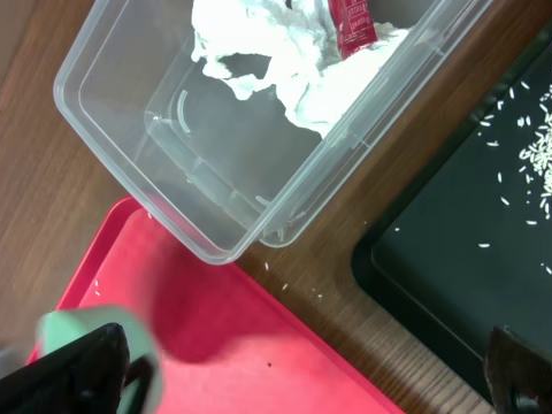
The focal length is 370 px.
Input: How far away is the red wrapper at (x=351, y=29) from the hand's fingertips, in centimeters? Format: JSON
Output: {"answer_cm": 22.6}
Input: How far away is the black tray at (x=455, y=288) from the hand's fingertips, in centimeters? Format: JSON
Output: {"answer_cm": 21.8}
